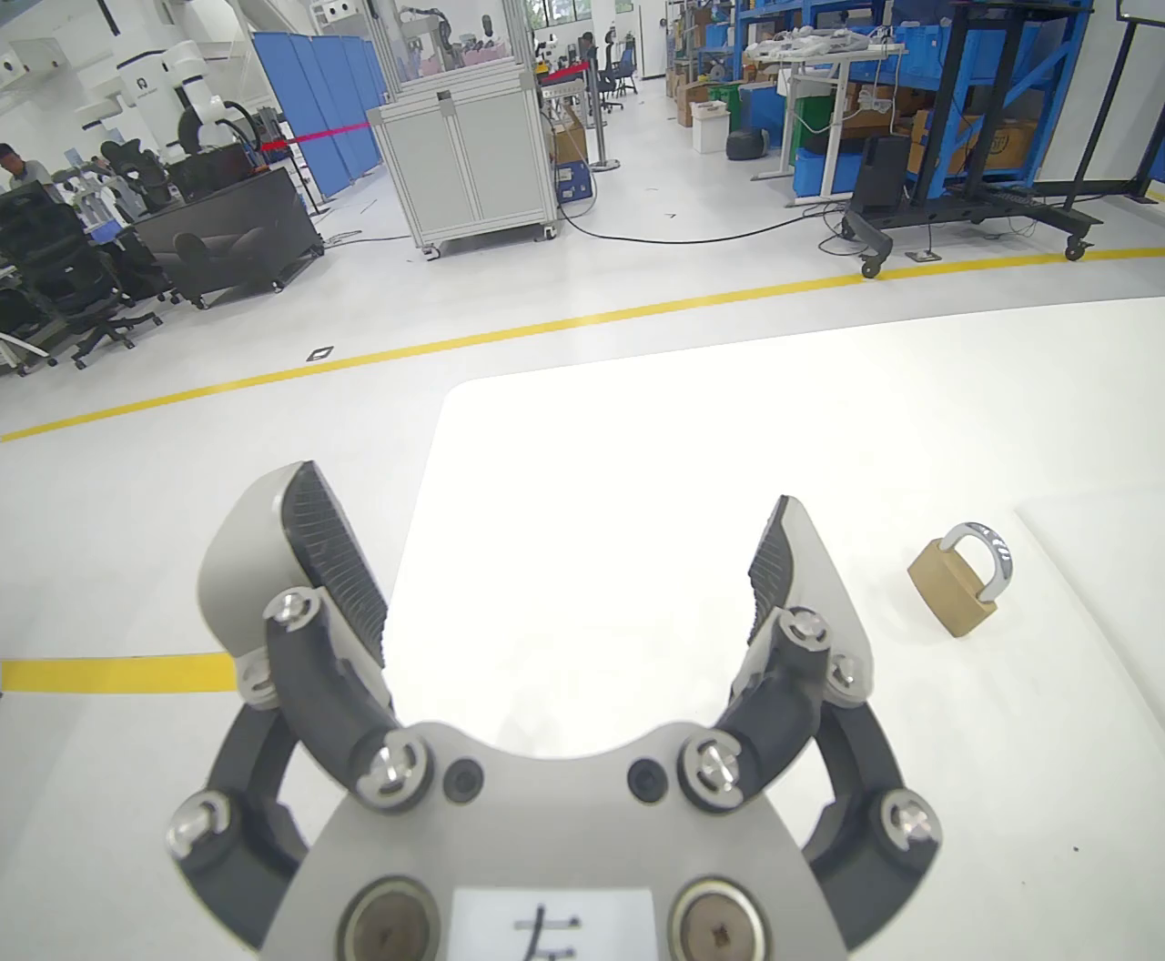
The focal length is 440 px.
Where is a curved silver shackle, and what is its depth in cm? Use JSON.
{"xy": [992, 542], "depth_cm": 19.6}
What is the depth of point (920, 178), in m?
1.908
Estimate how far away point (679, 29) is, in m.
5.789
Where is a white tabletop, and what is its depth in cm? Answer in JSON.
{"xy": [637, 453], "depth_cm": 36.1}
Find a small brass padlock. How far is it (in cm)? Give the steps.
Position in the image: (950, 588)
Edges: (940, 538), (993, 613)
Size in the image = sqrt((993 - 940)**2 + (613 - 538)**2) = 92 px
Physical size ~ 4.4 cm
Depth = focal length * physical size / size in the image = 440 * 4.4 / 92 = 21.0 cm
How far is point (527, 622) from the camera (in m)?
0.276
